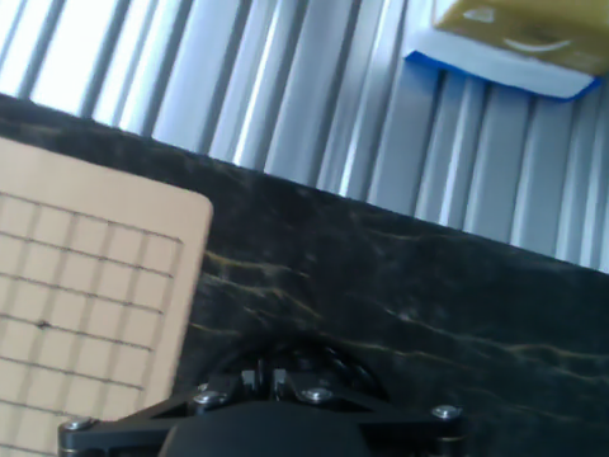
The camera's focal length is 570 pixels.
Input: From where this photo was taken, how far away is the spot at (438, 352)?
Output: Roughly 41.4cm.
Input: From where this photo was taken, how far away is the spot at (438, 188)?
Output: Roughly 43.8cm.
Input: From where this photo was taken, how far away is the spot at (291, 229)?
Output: Roughly 40.0cm.
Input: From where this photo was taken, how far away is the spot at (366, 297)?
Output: Roughly 40.6cm.
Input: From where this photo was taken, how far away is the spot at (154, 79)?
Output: Roughly 39.2cm.
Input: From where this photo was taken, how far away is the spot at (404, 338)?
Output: Roughly 40.9cm.
